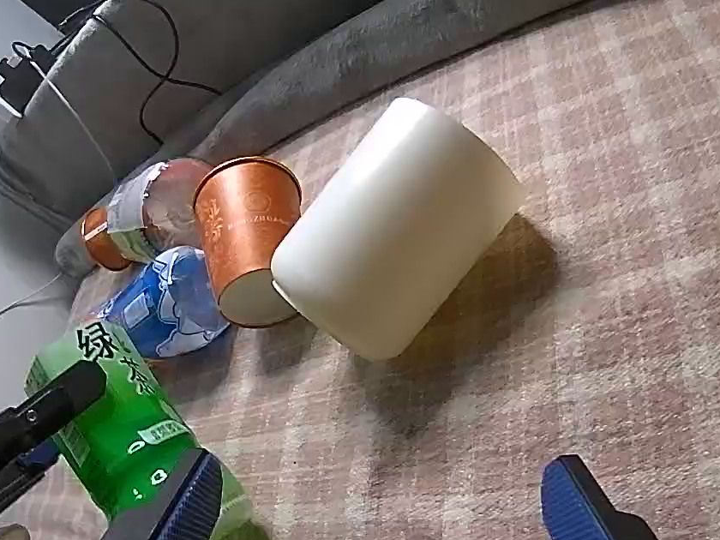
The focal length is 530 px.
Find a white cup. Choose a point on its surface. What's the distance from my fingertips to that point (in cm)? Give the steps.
Where the fingertips would meet: pixel (381, 468), depth ≈ 12.9 cm
White cup: pixel (423, 196), depth ≈ 19.1 cm
Forward = object depth - fingertip depth = 19.1 - 12.9 = 6.2 cm
Right of the fingertips ≈ 1.6 cm
Down from the fingertips ≈ -8.3 cm
Straight-line distance = √(forward² + right² + down²) = √(6.2² + 1.6² + (-8.3)²) = 10.5 cm
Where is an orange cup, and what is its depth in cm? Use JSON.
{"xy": [247, 204], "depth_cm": 28.4}
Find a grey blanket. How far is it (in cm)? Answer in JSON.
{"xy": [447, 15], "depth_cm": 30.2}
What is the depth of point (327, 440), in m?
0.24
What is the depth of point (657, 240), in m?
0.18
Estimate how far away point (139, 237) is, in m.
0.36
